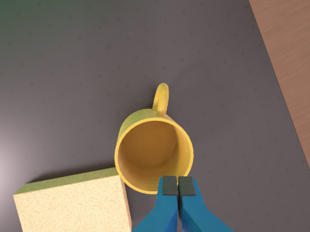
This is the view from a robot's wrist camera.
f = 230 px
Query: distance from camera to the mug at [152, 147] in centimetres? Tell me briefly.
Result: Close to 32.7 cm.
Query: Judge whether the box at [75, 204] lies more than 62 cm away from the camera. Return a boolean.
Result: False
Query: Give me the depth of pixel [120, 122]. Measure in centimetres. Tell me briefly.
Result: 32.1 cm from the camera.
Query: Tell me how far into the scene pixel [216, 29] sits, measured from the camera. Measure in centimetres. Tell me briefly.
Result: Estimated at 31.7 cm.
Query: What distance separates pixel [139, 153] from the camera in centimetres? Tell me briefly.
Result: 32.6 cm, roughly.
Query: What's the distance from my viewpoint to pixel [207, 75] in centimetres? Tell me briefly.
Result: I'd say 32.5 cm.
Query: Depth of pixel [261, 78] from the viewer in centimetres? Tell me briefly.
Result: Looks like 33.3 cm.
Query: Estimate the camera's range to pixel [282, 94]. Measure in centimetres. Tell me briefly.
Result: It's roughly 34.0 cm from the lens.
